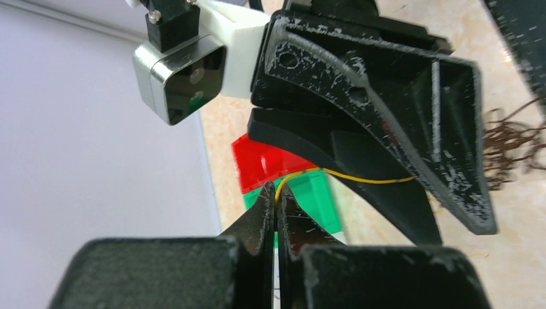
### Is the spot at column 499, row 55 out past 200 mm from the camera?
Yes.

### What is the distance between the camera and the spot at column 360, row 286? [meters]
Approx. 0.030 m.

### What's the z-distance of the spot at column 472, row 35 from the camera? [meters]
Approx. 0.383 m.

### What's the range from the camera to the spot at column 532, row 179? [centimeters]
Approx. 33.9 cm.

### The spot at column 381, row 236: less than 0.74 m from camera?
Yes.

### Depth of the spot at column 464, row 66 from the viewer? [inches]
Approx. 5.1 in.

